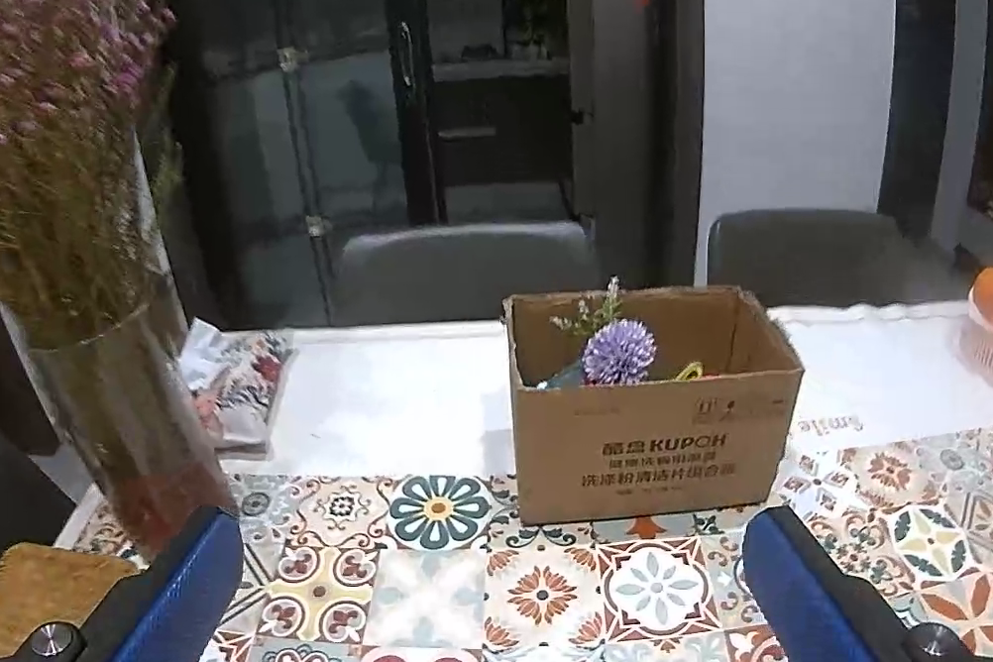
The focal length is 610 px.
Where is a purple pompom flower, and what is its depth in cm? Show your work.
Position in the image: (617, 356)
Opposite edges: (583, 351), (655, 351)
Size in the image = 655 − 583 = 72 px
Actual size ≈ 6.0 cm
Depth = focal length × actual size / size in the image = 610 × 6.0 / 72 = 50.8 cm
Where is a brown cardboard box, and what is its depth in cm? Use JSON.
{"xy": [661, 445], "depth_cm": 46.7}
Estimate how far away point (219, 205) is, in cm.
172.4
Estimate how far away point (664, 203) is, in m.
1.666
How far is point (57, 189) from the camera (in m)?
0.303
